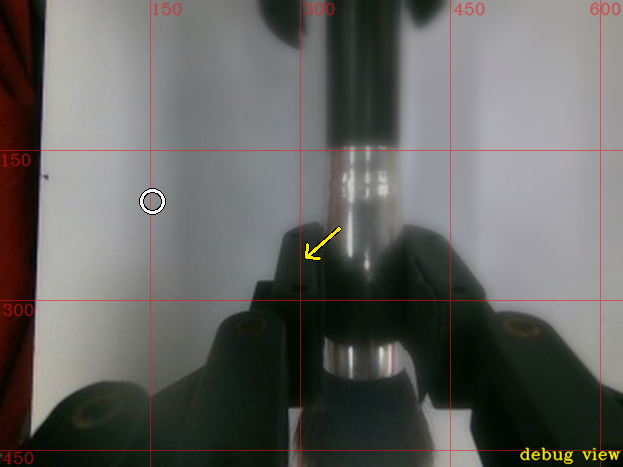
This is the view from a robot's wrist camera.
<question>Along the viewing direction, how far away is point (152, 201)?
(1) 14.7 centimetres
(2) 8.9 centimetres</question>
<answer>1</answer>
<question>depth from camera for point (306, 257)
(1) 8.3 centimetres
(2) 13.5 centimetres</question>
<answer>1</answer>
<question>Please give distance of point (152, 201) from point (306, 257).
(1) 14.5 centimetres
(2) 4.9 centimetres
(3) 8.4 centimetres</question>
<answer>3</answer>
